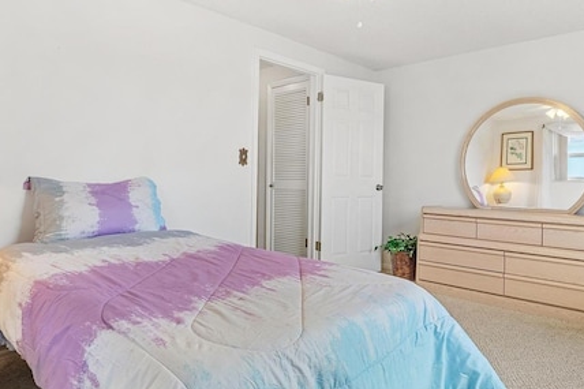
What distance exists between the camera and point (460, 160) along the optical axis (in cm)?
401

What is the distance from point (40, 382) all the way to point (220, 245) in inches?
39.6

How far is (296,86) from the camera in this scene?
14.8 ft

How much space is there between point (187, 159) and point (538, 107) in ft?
9.84

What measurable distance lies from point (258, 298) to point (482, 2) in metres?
2.65

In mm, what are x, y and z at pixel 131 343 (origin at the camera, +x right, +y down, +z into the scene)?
(-382, 357, 1087)

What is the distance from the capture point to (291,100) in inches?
183

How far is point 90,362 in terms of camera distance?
1.17 meters

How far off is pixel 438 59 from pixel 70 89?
3.35 meters

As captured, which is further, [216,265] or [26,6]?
[26,6]

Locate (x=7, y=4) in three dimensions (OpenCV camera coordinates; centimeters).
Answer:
(-154, -104, 240)

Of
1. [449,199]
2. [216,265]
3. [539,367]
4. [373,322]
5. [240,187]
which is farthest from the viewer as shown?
[449,199]

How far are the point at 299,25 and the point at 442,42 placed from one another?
1.36 meters

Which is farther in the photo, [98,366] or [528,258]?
[528,258]

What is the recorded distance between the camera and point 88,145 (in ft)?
8.90

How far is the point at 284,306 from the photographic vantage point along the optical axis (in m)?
1.32

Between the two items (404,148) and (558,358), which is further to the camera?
(404,148)

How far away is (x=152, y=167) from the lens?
9.83ft

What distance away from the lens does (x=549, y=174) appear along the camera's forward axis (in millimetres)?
3469

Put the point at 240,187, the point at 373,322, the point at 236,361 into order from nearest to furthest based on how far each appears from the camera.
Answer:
the point at 236,361 → the point at 373,322 → the point at 240,187

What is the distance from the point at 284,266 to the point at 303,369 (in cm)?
76

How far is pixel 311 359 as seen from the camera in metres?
1.09

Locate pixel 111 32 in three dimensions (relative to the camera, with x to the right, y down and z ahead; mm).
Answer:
(-1153, -1052, 2787)
